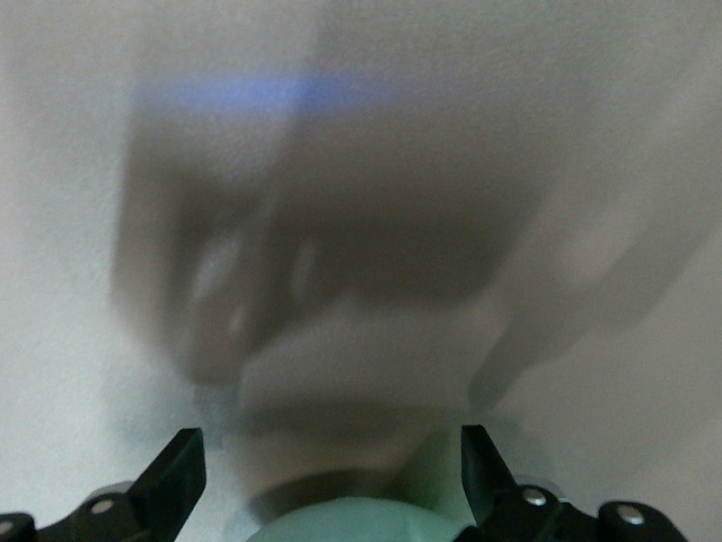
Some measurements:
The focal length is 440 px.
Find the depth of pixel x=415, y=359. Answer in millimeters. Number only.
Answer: 143
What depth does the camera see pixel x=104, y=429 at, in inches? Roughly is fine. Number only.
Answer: 6
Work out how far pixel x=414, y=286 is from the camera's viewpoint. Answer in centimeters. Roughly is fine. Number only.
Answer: 13
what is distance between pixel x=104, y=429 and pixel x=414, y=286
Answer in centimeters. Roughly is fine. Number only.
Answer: 12
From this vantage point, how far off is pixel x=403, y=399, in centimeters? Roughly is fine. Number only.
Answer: 15
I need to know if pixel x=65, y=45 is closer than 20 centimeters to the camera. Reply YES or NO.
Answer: YES.
